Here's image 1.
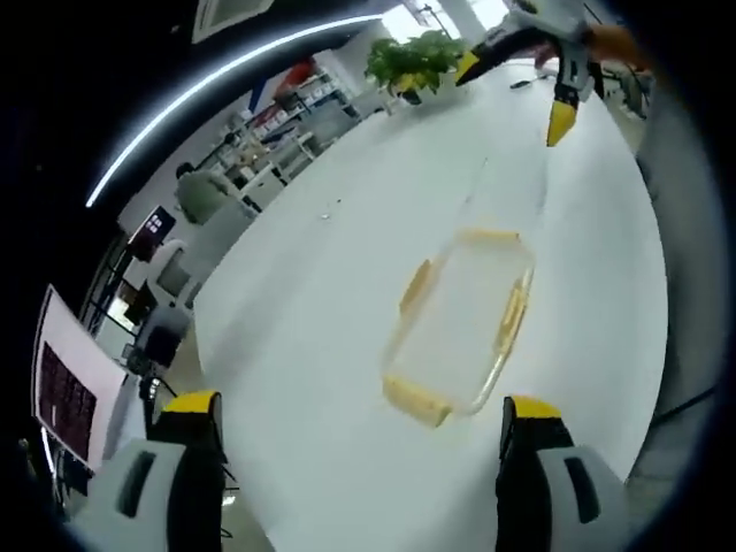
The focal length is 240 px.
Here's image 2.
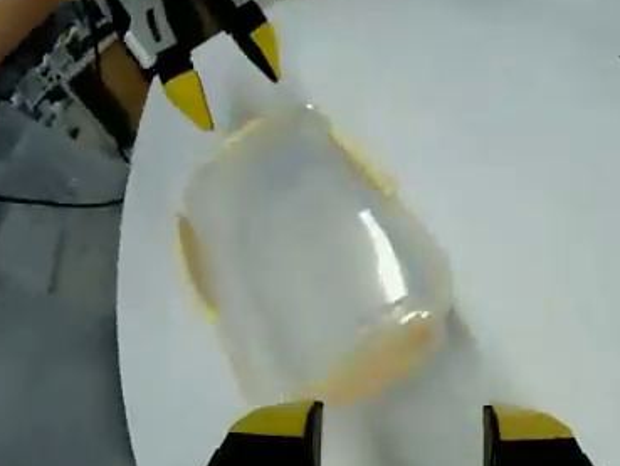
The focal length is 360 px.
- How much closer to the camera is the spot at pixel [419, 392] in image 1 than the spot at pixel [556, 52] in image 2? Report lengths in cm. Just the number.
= 8
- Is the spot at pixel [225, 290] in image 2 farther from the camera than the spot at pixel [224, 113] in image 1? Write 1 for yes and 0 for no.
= 0
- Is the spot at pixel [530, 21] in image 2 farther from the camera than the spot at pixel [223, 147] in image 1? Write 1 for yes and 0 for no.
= 0
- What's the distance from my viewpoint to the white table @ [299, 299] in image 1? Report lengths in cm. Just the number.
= 38
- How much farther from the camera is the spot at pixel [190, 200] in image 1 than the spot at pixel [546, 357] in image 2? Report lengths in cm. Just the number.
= 163
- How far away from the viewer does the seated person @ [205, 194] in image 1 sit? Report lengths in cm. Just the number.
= 185
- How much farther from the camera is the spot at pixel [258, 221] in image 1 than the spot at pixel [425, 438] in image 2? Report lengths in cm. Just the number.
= 75
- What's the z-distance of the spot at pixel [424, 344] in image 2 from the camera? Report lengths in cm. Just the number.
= 19
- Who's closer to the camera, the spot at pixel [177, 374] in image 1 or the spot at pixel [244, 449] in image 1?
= spot at pixel [244, 449] in image 1
